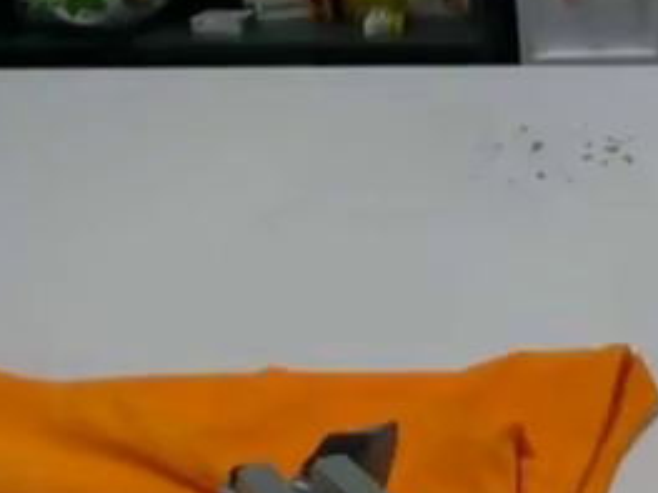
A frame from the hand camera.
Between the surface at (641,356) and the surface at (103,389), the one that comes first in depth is the surface at (641,356).
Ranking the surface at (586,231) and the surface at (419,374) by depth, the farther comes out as the surface at (586,231).
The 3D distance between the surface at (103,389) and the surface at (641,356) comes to 27.7 cm.
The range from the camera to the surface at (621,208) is 50.9 cm.
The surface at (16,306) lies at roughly 55.8 cm from the camera.
